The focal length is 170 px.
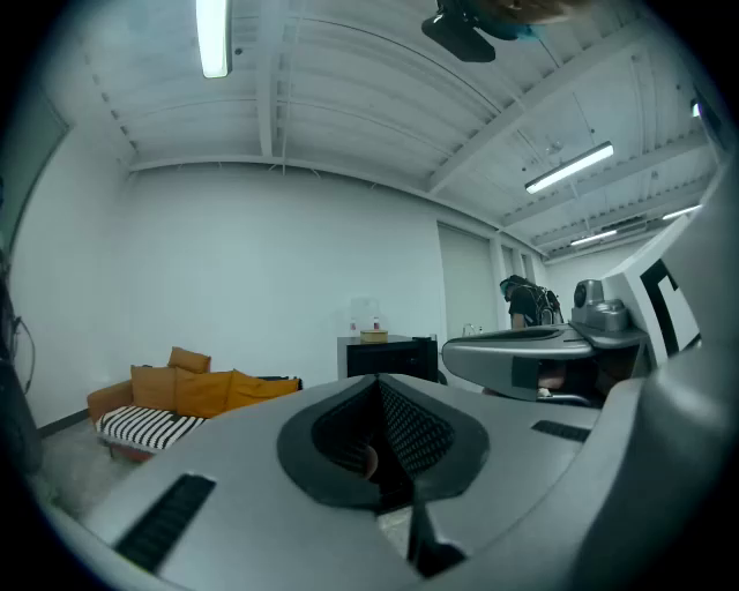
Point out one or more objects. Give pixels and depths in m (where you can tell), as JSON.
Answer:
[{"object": "striped cushion", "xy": [148, 428]}, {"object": "small yellowish container", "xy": [374, 336], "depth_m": 0.763}, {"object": "black mini fridge", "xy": [387, 357], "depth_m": 0.740}]

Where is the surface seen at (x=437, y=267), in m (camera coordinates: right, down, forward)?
(0.795, -0.319, 2.031)

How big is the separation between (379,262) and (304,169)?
4.227 ft

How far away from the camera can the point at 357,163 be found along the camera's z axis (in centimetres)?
159.6

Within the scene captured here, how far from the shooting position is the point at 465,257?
245.6 centimetres

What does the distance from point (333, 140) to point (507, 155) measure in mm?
1865

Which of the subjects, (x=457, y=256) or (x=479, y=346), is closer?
(x=479, y=346)

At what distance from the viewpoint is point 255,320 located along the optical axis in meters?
1.267

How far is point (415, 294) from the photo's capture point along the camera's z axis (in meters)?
1.857

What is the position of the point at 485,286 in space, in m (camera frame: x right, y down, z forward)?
(1.889, -0.110, 2.596)

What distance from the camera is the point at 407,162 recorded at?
164.0 cm

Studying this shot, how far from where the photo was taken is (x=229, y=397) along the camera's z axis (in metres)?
0.932

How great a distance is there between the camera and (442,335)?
1.954m

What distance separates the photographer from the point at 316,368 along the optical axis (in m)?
1.405

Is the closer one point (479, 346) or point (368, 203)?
point (479, 346)

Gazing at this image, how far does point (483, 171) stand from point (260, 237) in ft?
8.324

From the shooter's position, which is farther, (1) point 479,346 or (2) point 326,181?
(2) point 326,181

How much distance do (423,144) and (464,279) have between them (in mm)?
1815
